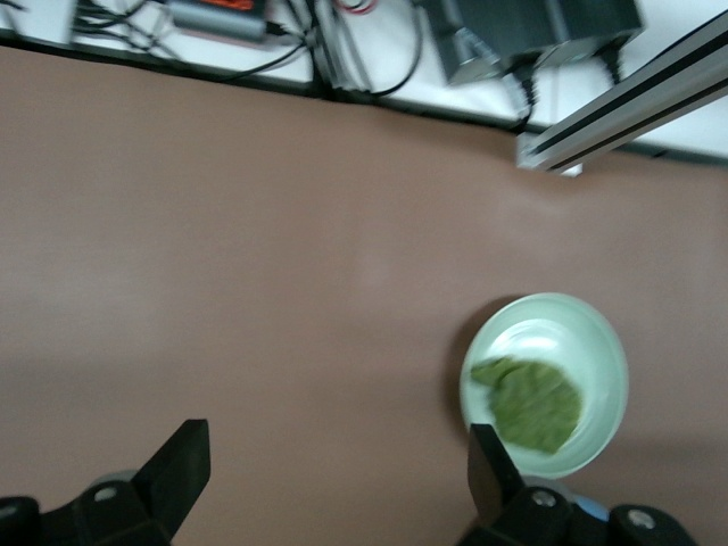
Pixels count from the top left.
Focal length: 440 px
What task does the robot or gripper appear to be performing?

Handling a leafy item and a dish

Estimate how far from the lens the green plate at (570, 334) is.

About 50.3 centimeters.

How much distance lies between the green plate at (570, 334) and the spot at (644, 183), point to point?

About 22.3 centimeters.

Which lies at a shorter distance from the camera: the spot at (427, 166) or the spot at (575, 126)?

The spot at (575, 126).

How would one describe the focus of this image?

The image is somewhat soft and lacks fine detail.

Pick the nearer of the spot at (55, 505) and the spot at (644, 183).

The spot at (55, 505).

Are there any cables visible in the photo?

Yes, several cables are visible along the top of the photo.

